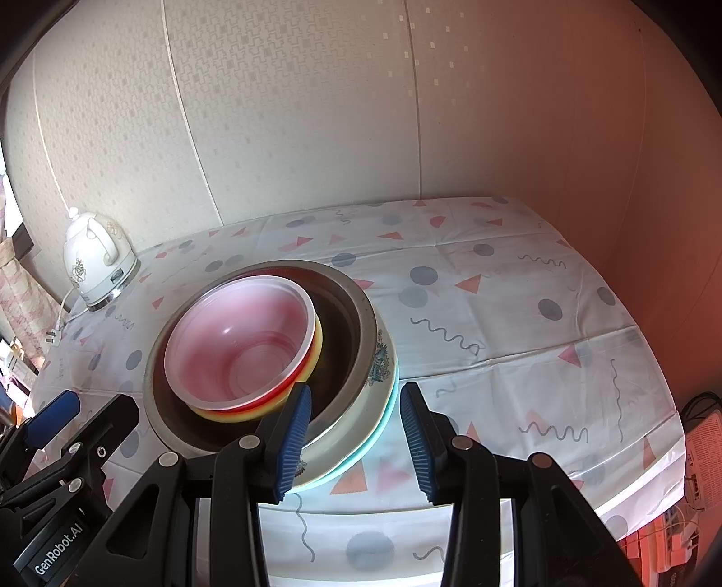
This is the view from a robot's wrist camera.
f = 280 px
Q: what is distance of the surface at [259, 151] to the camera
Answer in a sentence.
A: I'd estimate 39.6 centimeters.
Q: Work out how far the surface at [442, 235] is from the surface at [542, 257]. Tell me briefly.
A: 14.2 centimeters
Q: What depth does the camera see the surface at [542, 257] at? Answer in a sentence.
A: It's about 29.8 centimeters away.
